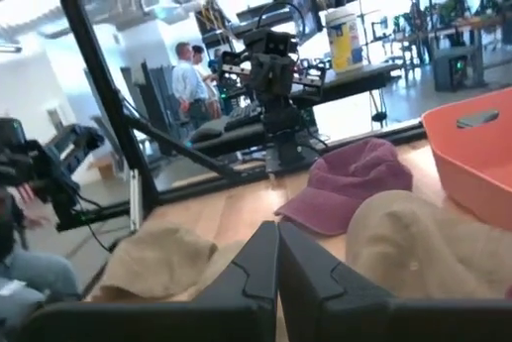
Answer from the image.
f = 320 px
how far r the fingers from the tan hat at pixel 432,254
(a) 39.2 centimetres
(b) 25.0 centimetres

b

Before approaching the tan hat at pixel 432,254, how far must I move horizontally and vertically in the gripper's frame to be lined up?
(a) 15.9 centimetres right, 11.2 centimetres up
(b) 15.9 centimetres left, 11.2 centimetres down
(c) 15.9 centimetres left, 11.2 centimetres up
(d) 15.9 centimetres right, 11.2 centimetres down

d

